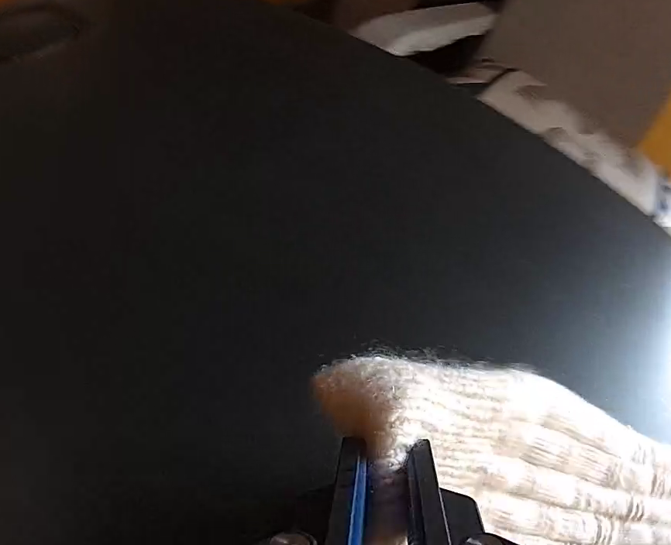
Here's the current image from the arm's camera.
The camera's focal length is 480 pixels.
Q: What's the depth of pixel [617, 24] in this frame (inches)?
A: 28.1 inches
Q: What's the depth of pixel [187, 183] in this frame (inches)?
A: 10.2 inches
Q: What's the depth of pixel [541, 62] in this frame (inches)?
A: 32.5 inches
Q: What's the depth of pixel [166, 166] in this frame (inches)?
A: 10.4 inches
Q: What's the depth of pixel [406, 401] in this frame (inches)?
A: 4.9 inches
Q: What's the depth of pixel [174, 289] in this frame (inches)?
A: 8.2 inches
